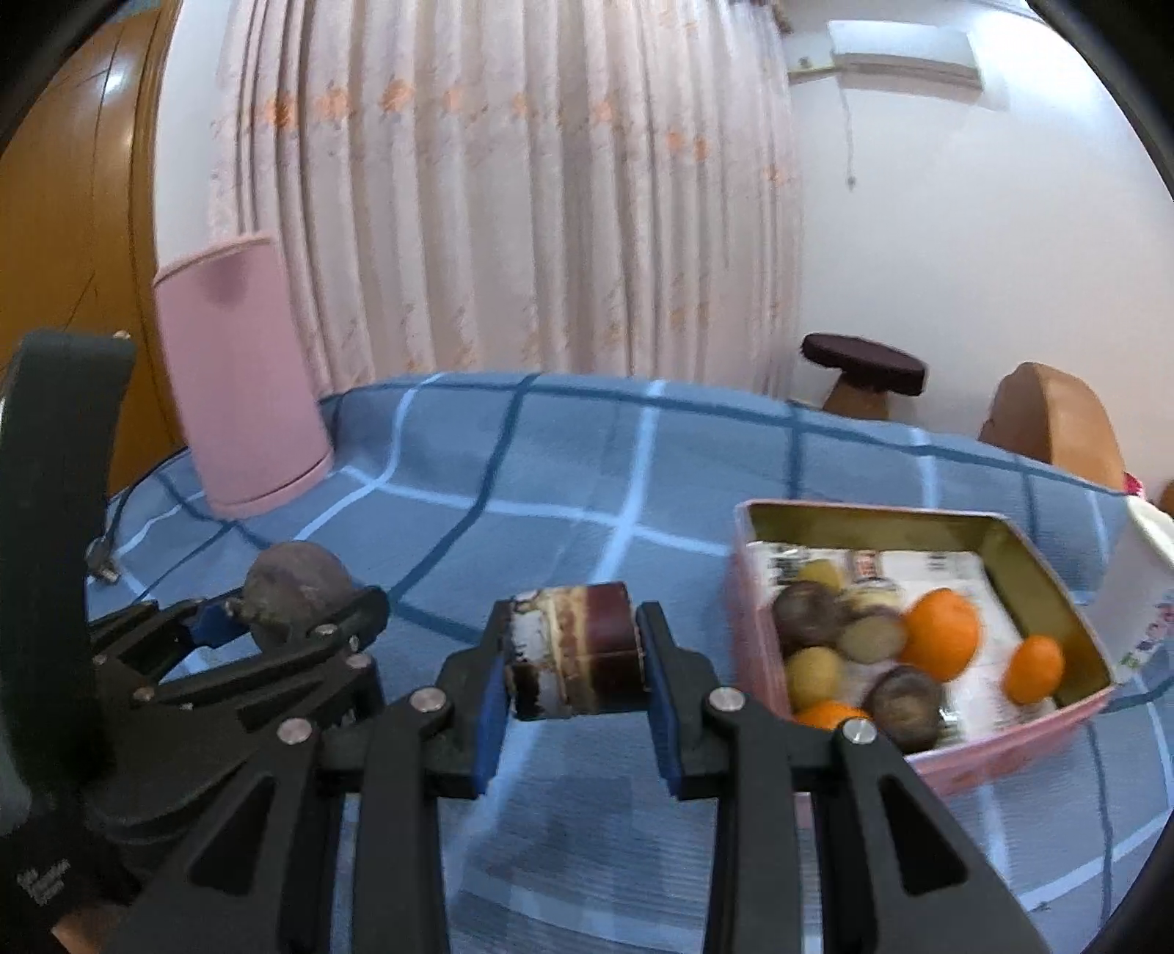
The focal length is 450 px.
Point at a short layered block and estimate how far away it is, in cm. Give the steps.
Pixel: (569, 646)
Endpoints: (506, 657), (638, 645)
Apparent size = √((638 − 506)² + (657 − 645)²) = 133 px
Real size ≈ 2.9 cm
Depth = focal length × real size ÷ apparent size = 450 × 2.9 ÷ 133 = 9.8 cm
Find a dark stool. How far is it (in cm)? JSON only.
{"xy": [863, 364], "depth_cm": 152.8}
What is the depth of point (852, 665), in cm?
17.4
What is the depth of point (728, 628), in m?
0.20
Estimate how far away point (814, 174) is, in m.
1.66
